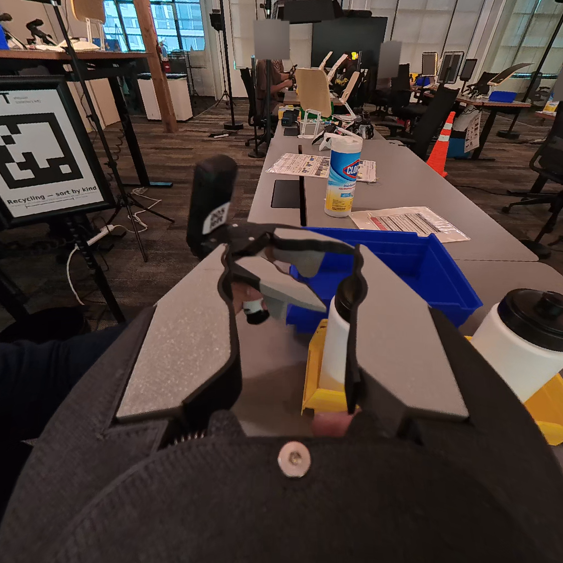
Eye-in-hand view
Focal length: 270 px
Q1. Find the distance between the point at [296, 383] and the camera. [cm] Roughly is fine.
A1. Around 42cm

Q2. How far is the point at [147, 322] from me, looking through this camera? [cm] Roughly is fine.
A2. Around 9cm

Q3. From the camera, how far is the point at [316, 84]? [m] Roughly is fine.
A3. Around 1.51m

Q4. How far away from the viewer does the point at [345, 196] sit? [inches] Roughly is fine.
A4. Around 31in

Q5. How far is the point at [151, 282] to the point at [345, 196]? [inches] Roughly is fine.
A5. Around 56in

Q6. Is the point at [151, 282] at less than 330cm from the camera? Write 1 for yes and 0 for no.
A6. 1

